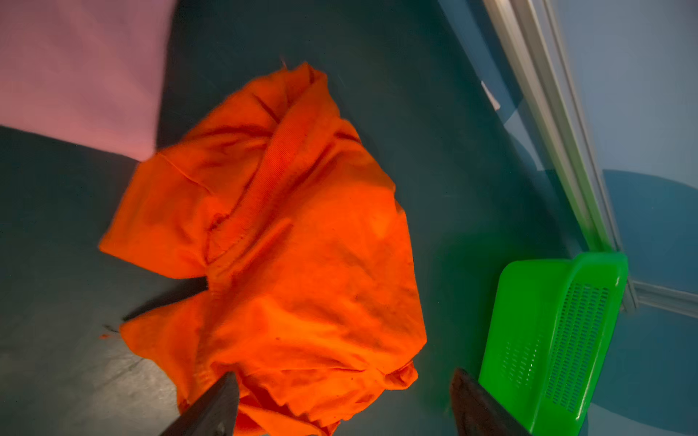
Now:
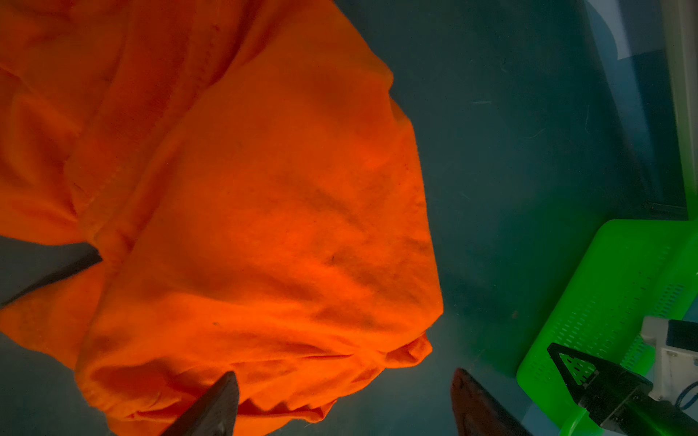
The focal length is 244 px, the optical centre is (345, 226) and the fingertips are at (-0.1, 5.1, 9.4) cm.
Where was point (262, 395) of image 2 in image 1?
[296, 401]
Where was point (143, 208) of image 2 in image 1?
[253, 259]
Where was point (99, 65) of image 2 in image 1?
[243, 180]
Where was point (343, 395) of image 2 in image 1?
[345, 417]
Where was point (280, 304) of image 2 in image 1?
[324, 325]
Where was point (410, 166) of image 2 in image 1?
[403, 238]
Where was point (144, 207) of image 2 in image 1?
[254, 259]
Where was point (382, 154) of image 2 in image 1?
[387, 231]
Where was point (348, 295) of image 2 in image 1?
[364, 323]
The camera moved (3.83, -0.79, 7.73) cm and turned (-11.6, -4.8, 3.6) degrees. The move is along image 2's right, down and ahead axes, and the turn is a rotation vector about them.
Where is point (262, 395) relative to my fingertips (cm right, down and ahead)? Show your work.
Match in image 1: (296, 401)
Lens distortion: small
With the camera's turn undone = (296, 401) rotated by (11.6, 4.8, -3.6) degrees = (329, 335)
Shift in x = 329 - 262 = 67 px
Pixels from centre = 329 - 345 = -16 px
Depth = (focal length · move right - pixels from centre · move ahead) / shift = (244 · 3.83 - (-16) · 7.73) / 67 = (934.52 - (-123.68)) / 67 = 1058.2 / 67 = 15.8 cm
Right of the camera ≈ -5.4 cm
Down from the camera ≈ 10.2 cm
Offset = (right, down, depth) - fingertips = (-5.4, 10.2, 15.8) - (-0.1, 5.1, 9.4) = (-5.3, 5.1, 6.4) cm
If I closed now, would that point be between the fingertips? no
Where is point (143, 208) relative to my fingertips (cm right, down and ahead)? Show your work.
Match in image 1: (253, 259)
Lens distortion: small
With the camera's turn undone = (253, 259) rotated by (11.6, 4.8, -3.6) degrees = (277, 214)
Shift in x = 277 - 143 = 134 px
Pixels from centre = 277 - 345 = -68 px
Depth = (focal length · move right - pixels from centre · move ahead) / shift = (244 · 3.83 - (-68) · 7.73) / 134 = (934.52 - (-525.64)) / 134 = 1460.16 / 134 = 10.9 cm
Right of the camera = (x - centre x) · depth / focal length = (143 - 345) · 10.9 / 244 = -9.0 cm
Down from the camera = (y - centre y) · depth / focal length = (208 - 226) · 10.9 / 244 = -0.8 cm
Offset = (right, down, depth) - fingertips = (-9.0, -0.8, 10.9) - (-0.1, 5.1, 9.4) = (-8.9, -5.9, 1.5) cm
If I closed now, would that point be between the fingertips? no
